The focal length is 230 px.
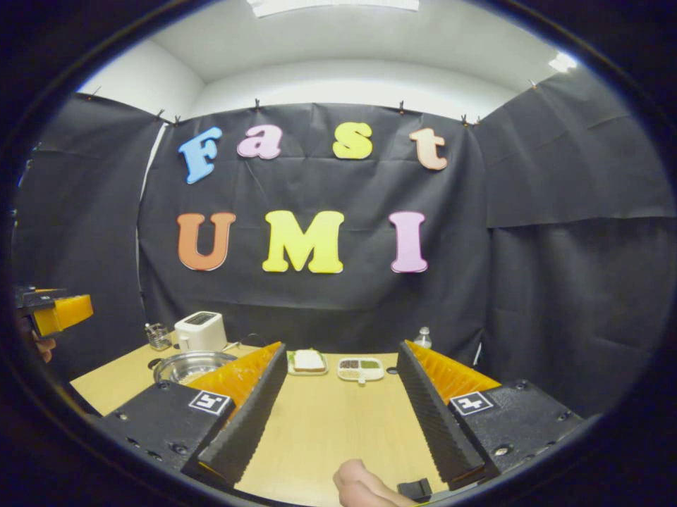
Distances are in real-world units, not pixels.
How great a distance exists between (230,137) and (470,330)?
1.729 metres

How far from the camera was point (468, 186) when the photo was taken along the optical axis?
40.02 inches

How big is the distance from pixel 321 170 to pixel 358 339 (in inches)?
37.24

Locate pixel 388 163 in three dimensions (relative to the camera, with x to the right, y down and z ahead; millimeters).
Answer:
(252, -522, 1056)

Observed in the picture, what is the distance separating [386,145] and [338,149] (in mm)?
260

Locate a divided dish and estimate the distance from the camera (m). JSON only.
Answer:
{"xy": [361, 367], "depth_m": 0.705}

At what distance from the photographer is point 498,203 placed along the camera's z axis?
892 mm

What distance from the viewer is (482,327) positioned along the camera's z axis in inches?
37.16

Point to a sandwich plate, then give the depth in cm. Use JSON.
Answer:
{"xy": [308, 362], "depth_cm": 70.7}

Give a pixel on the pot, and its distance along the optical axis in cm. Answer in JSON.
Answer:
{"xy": [190, 365], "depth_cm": 47.8}

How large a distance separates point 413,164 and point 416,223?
36.9cm

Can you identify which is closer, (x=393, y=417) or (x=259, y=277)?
(x=393, y=417)

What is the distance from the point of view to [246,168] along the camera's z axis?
1016 millimetres

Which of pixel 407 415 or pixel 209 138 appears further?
pixel 209 138

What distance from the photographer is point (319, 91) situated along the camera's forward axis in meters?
1.167

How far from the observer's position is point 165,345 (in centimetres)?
64.6

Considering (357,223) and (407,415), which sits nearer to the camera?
(407,415)

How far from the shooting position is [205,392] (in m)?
0.066

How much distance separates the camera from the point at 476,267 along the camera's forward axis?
3.171 feet

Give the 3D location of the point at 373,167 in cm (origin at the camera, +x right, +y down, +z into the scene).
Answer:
(17.4, -49.1, 106.0)
